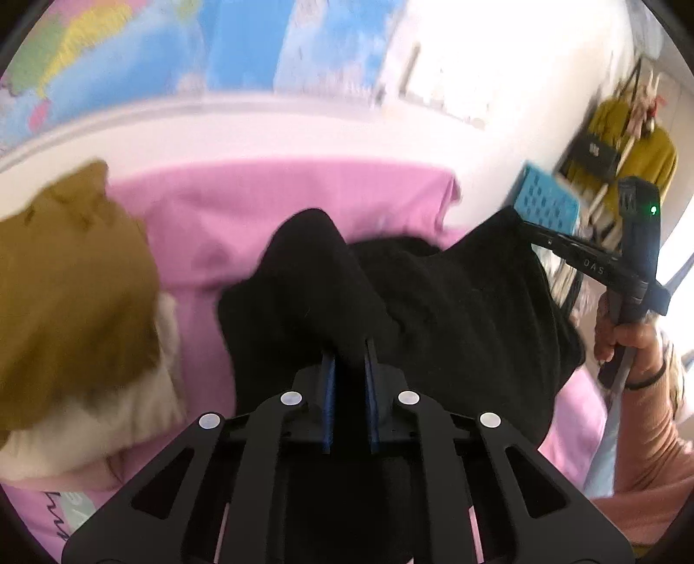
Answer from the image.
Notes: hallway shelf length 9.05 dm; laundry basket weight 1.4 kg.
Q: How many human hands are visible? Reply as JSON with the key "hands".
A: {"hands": 1}
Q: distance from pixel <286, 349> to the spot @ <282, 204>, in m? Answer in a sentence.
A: The 3D distance between pixel <286, 349> and the spot @ <282, 204> comes to 0.241m.
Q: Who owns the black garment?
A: The photo doesn't show who owns the black garment.
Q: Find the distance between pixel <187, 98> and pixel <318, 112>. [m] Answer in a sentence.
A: A string stretched from pixel <187, 98> to pixel <318, 112> would measure 0.154m.
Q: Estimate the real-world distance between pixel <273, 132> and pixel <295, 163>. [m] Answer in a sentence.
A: From pixel <273, 132> to pixel <295, 163> it is 0.057m.
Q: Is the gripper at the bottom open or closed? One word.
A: Open
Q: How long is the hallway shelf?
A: The hallway shelf is 9.05 dm long.
